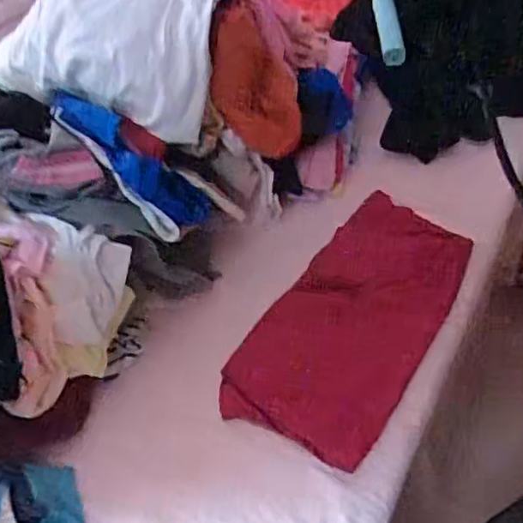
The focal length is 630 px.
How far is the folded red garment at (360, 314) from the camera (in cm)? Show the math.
Edges: (412, 209), (284, 436)
True size ≈ 33.9 cm
Size in the image = √((412 - 284)² + (436 - 209)²) = 261 px
Distance from the camera = focal length · true size / size in the image = 630 · 33.9 / 261 = 81.8 cm
